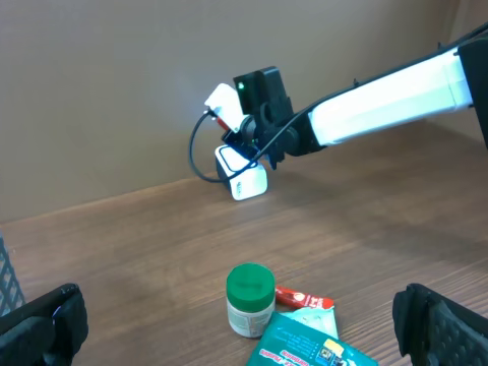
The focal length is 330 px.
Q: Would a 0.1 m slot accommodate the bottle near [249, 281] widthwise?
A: yes
